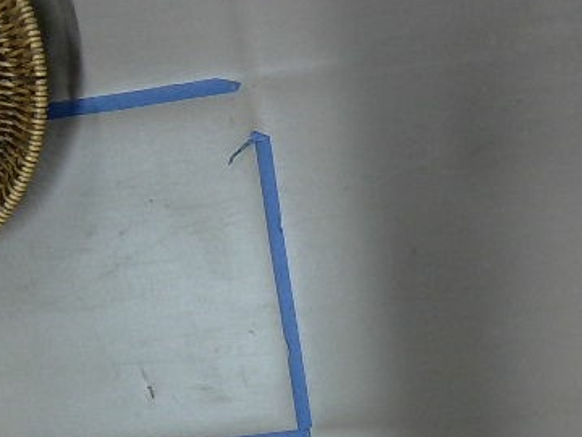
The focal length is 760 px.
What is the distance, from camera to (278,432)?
51.3 centimetres

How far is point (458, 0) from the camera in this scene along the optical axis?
1.482 feet

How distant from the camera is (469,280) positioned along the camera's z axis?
48.2 centimetres

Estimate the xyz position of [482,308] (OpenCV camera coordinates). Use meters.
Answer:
(0.125, 0.058, 0.484)

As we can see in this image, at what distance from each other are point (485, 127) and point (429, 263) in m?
0.09

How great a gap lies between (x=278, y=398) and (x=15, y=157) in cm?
22.8

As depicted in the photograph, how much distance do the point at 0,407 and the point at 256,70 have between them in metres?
0.29

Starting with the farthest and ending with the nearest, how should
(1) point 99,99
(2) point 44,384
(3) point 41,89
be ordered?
(2) point 44,384
(1) point 99,99
(3) point 41,89

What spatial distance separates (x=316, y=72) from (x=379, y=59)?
3.9cm

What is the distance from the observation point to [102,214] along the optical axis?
494 millimetres

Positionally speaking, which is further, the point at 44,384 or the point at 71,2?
the point at 44,384

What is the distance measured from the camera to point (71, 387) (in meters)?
0.52

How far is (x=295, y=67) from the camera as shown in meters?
0.47

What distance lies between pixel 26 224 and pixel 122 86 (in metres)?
0.11

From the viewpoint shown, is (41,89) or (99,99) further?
(99,99)

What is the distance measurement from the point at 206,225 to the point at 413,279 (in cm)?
13.8

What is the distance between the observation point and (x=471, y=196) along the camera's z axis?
47.2 cm

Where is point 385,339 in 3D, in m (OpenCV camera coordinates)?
(0.063, 0.080, 0.494)

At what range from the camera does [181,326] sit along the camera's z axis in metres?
0.50

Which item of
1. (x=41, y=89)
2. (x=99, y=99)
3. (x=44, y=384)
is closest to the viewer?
(x=41, y=89)

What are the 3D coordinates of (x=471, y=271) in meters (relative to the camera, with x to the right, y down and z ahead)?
(0.116, 0.034, 0.481)

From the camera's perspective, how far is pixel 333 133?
0.47 metres

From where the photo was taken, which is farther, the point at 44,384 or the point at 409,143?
the point at 44,384
